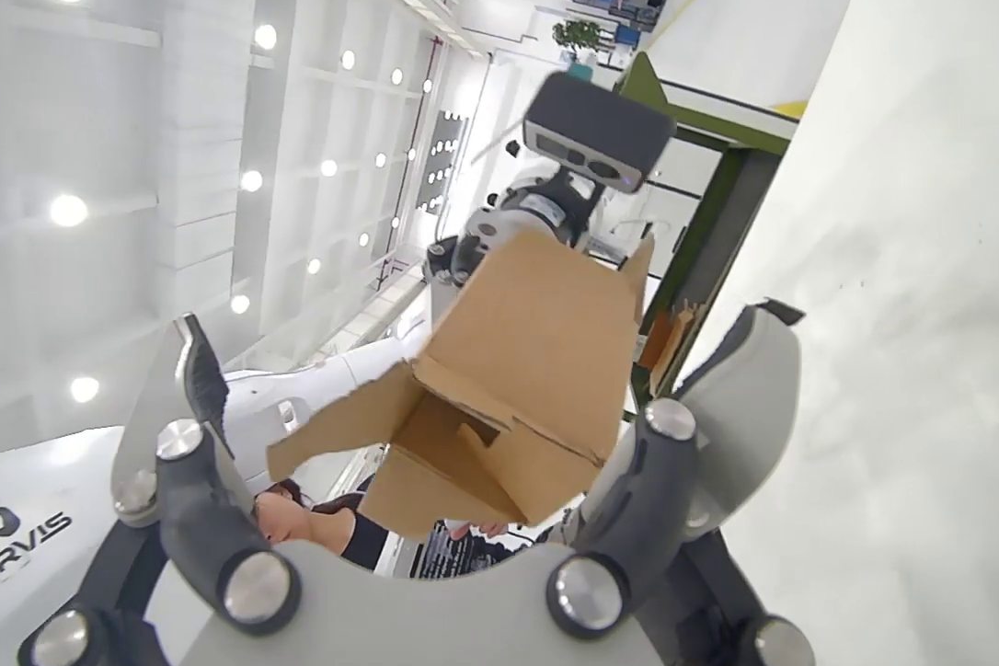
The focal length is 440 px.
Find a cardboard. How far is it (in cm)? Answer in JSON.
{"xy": [499, 425], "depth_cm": 16.5}
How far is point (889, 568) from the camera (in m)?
0.22
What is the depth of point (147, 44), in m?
3.33
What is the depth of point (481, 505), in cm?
20.7
